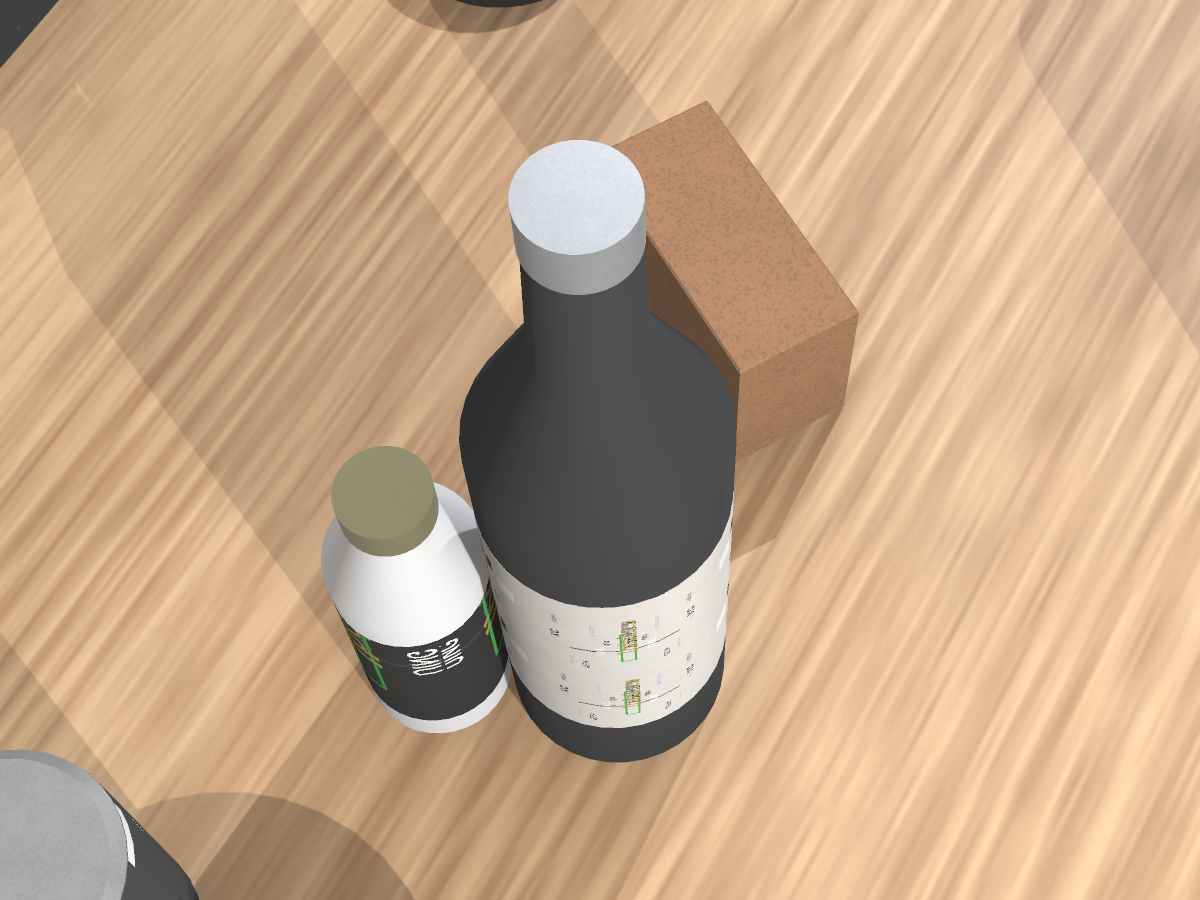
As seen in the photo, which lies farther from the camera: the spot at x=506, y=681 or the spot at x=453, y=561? spot at x=506, y=681
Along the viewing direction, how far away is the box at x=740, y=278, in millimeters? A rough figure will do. 675
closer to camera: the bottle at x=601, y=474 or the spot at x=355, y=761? bottle at x=601, y=474
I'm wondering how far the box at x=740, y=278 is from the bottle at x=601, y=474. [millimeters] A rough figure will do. 204
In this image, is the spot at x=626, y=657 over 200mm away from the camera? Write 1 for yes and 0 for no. 1
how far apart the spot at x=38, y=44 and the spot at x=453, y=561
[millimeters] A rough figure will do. 374
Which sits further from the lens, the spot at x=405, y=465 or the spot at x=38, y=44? spot at x=38, y=44
